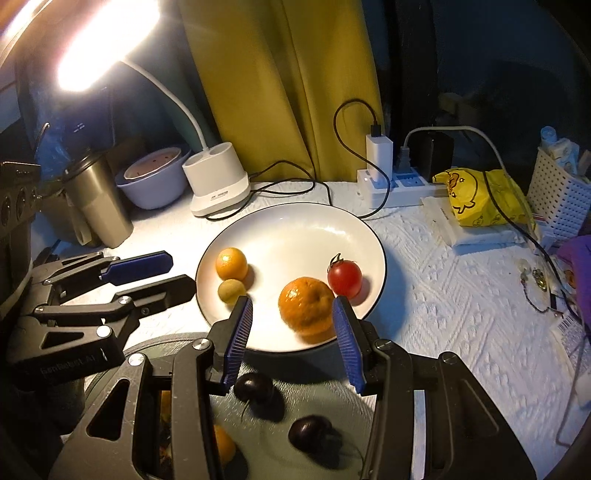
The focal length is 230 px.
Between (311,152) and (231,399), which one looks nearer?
(231,399)

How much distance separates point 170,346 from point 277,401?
114mm

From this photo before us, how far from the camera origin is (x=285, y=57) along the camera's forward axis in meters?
0.227

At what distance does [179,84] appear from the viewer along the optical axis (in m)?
0.250

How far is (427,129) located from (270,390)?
0.316 metres

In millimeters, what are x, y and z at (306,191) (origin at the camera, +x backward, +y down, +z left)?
(-344, -77, -20)

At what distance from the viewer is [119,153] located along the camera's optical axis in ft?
1.114

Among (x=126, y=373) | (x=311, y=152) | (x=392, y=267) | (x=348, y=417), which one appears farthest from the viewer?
(x=311, y=152)

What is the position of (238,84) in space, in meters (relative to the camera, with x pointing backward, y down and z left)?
(-0.260, -0.223, 0.077)

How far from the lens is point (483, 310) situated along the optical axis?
0.152m

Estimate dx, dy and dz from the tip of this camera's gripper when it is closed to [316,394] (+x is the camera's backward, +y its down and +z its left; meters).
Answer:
(-0.008, 0.074, -0.016)

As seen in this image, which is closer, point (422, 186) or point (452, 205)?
point (452, 205)

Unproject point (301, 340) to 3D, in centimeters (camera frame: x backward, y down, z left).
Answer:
(-16.3, 7.5, -0.7)

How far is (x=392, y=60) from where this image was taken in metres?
0.246

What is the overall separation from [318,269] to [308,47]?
27.2cm

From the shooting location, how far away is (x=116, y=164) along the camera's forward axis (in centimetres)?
33.8

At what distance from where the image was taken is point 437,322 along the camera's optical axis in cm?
16.1

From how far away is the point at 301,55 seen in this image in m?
0.220

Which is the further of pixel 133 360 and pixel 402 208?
pixel 402 208

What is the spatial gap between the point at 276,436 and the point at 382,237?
0.223 metres

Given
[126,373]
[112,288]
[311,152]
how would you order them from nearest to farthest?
[126,373], [112,288], [311,152]

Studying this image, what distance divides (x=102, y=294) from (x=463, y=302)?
0.438 metres

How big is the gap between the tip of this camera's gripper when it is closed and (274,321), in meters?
0.067

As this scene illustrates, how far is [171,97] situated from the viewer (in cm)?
23.7

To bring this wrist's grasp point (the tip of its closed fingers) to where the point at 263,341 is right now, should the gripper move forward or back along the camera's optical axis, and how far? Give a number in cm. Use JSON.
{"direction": "forward", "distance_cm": 4.2}

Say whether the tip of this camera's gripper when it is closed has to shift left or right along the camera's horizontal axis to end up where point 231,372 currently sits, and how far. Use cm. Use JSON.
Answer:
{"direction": "left", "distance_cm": 2.5}

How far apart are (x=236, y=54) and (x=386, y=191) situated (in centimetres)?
27.3
